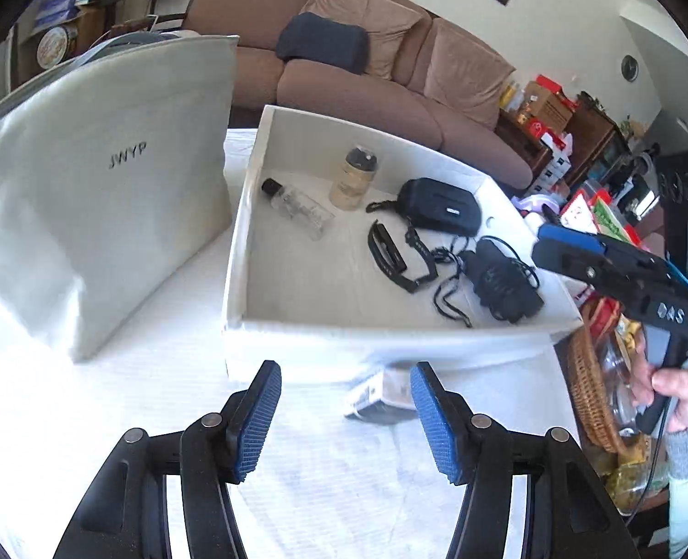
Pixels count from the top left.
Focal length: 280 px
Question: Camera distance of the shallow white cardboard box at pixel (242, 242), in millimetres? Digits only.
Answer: 167

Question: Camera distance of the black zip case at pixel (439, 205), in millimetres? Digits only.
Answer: 411

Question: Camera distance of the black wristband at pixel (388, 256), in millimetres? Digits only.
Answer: 359

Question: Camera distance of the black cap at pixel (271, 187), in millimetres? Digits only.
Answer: 336

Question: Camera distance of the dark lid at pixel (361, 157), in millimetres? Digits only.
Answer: 328

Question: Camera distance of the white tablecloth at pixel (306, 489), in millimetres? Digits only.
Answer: 180

